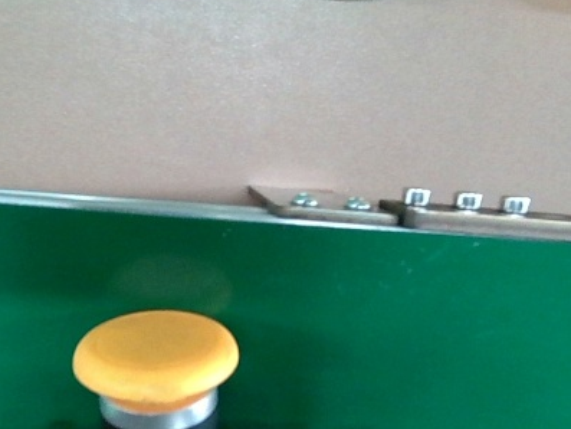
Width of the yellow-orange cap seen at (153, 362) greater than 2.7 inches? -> No.
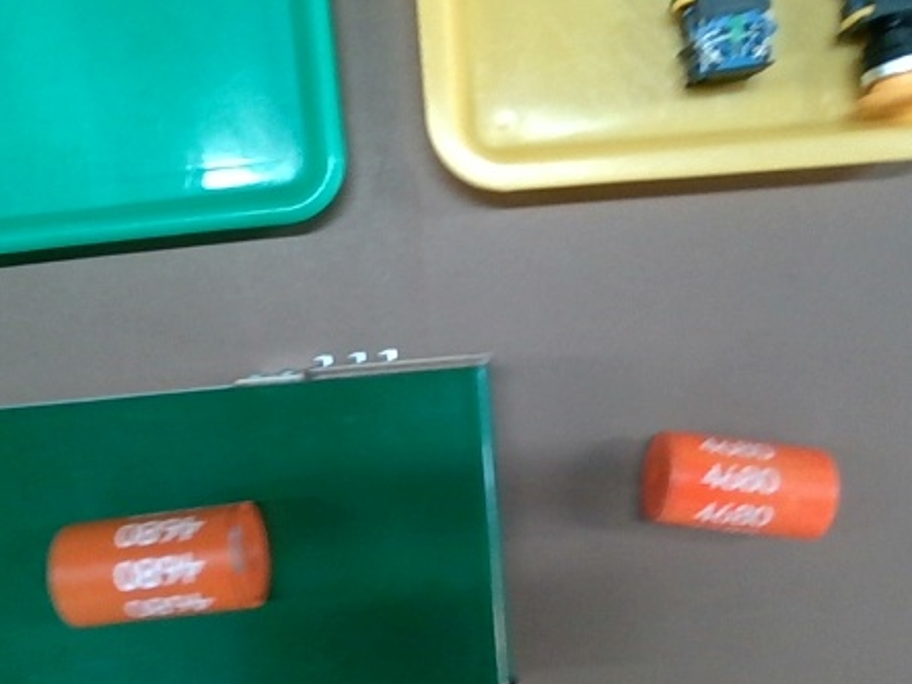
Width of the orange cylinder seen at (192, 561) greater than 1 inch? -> Yes.
